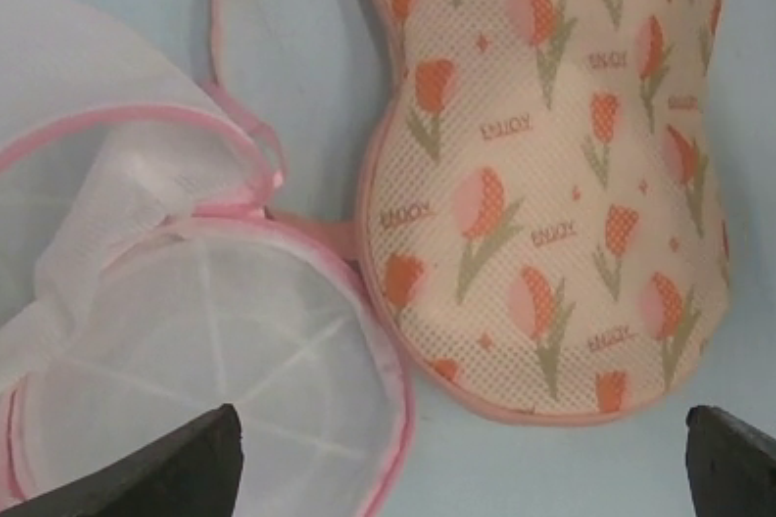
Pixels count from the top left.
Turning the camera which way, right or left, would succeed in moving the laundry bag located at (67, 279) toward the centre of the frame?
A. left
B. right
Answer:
A. left
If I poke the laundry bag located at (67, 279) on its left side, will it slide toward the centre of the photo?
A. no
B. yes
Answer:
B. yes
